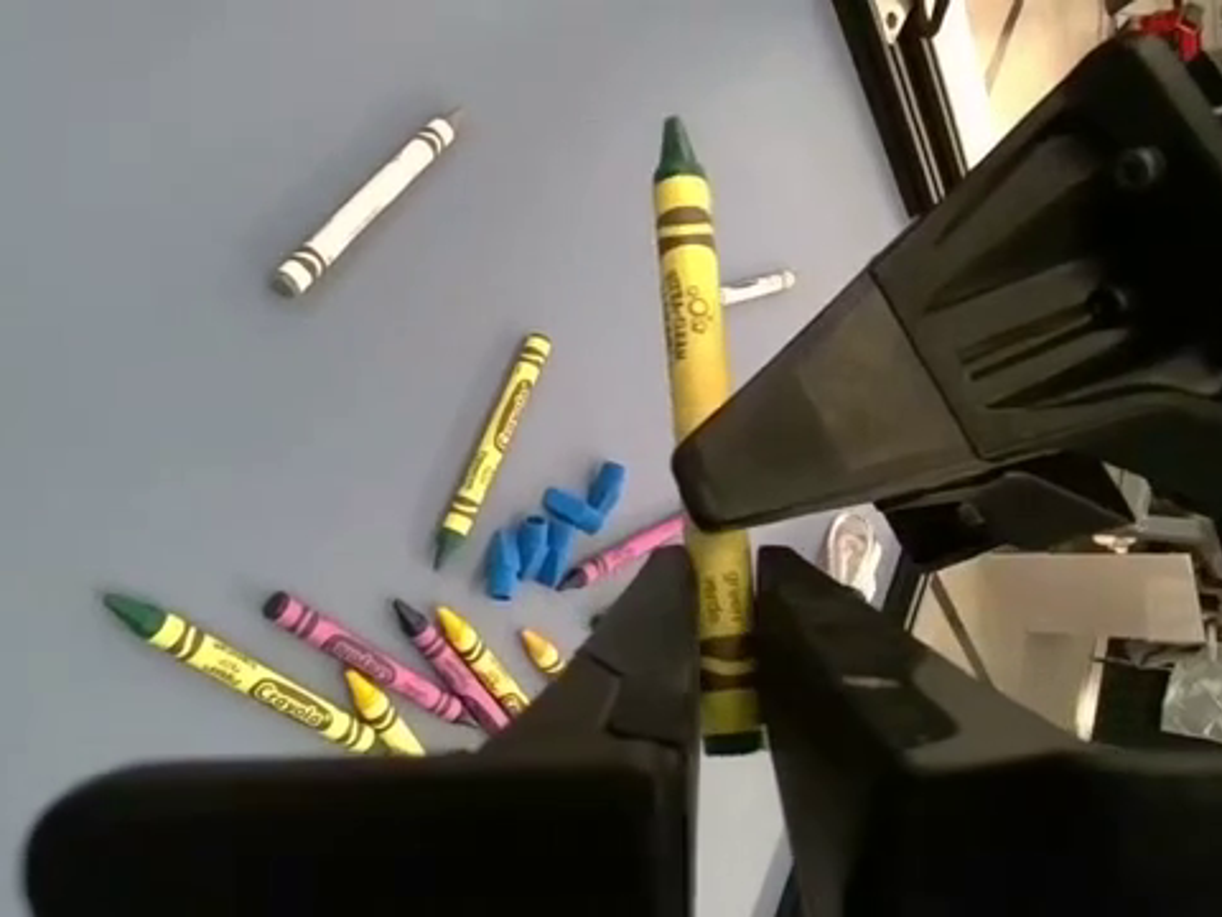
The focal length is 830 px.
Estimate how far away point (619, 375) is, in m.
0.34
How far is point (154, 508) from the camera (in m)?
0.21
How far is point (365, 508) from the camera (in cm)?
25.7
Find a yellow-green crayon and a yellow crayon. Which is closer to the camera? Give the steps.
Yellow-green crayon: at (500, 429), depth ≈ 29.1 cm
Yellow crayon: at (380, 717), depth ≈ 25.7 cm
Depths: 25.7 < 29.1
Answer: yellow crayon
